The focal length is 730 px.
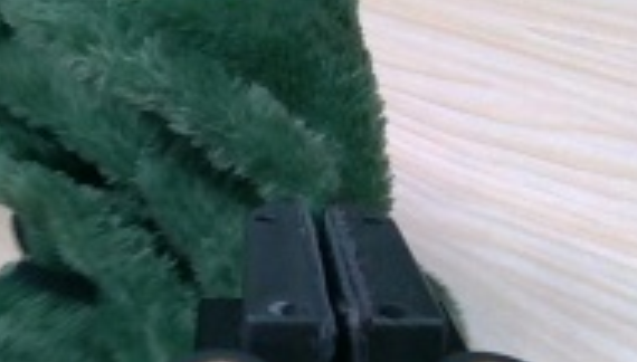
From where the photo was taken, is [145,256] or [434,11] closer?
[145,256]

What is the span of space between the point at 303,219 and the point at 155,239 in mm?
46

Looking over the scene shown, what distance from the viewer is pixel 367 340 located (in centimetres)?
7.5

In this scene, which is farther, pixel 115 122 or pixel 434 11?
pixel 434 11

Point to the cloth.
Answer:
[149, 122]

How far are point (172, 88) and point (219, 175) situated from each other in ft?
0.067

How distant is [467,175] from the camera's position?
27.3 cm

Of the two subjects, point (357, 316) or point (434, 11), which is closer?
point (357, 316)

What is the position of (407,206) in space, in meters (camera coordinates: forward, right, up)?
(0.266, 0.031, -0.009)

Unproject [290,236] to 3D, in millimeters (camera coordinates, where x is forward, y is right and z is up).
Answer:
(94, -4, -7)

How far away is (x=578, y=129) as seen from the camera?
0.942ft

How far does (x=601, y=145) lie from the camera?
27.7 cm

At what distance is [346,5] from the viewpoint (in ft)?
0.511

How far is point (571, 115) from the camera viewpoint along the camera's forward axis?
0.293 meters

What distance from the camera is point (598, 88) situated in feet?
1.001

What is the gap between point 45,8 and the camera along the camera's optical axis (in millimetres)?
131

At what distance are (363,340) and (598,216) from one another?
7.74 inches
